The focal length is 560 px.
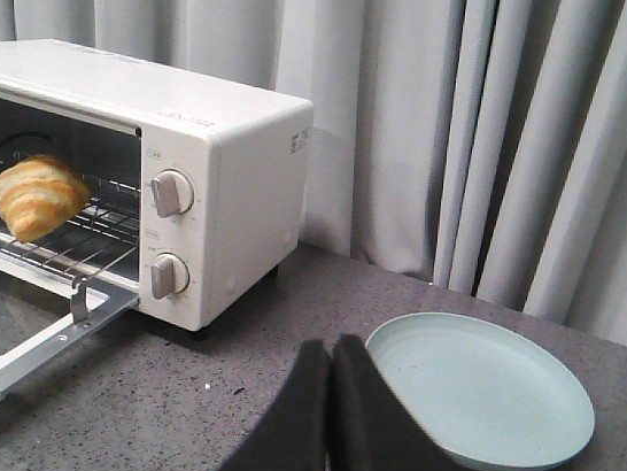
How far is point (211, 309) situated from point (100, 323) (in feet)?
0.301

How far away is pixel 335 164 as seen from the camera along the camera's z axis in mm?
709

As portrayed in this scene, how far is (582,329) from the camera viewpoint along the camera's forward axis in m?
0.684

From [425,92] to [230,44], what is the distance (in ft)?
0.856

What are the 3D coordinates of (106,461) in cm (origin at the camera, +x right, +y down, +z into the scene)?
(-14.3, 15.6, 40.2)

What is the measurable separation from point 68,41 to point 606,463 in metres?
0.775

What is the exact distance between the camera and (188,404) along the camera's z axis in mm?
462

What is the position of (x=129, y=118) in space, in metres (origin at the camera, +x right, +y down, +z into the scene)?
(-0.146, -0.093, 0.454)

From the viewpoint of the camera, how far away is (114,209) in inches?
26.41

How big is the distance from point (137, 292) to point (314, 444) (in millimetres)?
474

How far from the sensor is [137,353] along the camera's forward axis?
1.676 ft

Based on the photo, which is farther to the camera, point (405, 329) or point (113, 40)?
point (113, 40)

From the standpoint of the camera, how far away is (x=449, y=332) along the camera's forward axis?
589 millimetres

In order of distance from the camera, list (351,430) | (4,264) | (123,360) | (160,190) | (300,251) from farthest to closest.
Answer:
(300,251) > (4,264) > (123,360) > (160,190) > (351,430)

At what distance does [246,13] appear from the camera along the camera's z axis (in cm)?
71.0

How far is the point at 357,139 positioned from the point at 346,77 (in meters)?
0.081

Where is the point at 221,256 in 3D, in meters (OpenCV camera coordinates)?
(-0.081, 0.019, 0.499)

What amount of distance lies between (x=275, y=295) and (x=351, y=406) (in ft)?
1.801

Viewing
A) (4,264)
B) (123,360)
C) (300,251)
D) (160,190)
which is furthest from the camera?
(300,251)

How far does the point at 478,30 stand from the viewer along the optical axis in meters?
0.596

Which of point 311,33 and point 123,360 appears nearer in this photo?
point 123,360

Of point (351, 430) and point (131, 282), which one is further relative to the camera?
point (131, 282)

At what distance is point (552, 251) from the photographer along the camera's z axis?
25.36 inches
